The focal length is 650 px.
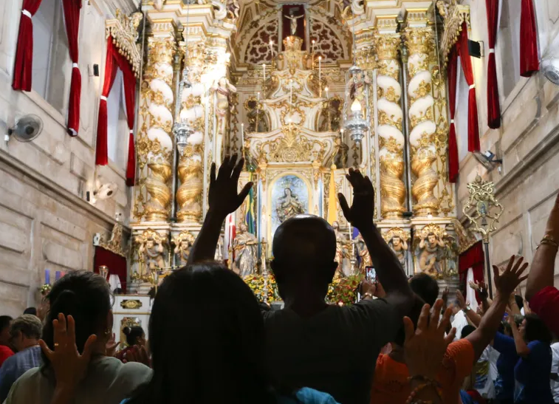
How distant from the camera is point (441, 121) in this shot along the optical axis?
1447 centimetres

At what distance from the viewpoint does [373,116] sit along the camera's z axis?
15.1 m

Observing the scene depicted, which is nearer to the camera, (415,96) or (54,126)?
(54,126)

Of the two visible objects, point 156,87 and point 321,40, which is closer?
point 156,87

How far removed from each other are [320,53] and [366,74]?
140 inches

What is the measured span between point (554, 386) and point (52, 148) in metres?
8.41

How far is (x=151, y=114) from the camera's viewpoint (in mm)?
14700

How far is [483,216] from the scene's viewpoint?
8.16 m

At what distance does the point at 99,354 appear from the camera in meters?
2.06

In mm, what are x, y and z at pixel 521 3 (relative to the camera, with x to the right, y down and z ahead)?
(3489, -2861, 9362)

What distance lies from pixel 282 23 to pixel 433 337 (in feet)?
59.8

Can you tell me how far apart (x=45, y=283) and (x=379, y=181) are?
24.8 feet

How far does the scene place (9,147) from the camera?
9.27 metres

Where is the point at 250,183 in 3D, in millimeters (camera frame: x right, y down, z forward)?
(-105, -67, 2378)

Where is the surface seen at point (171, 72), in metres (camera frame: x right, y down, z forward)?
(-2.48, -2.98, 15.07)

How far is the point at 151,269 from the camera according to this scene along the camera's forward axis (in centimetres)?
1403

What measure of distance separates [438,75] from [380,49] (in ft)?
4.85

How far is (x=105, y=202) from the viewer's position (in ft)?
43.3

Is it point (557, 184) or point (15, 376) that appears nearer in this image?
point (15, 376)

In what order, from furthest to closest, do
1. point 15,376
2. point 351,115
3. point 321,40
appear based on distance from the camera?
1. point 321,40
2. point 351,115
3. point 15,376

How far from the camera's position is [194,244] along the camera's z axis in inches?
85.4

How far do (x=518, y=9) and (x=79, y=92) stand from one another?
24.8 feet

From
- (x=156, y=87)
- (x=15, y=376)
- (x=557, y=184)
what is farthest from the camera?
(x=156, y=87)
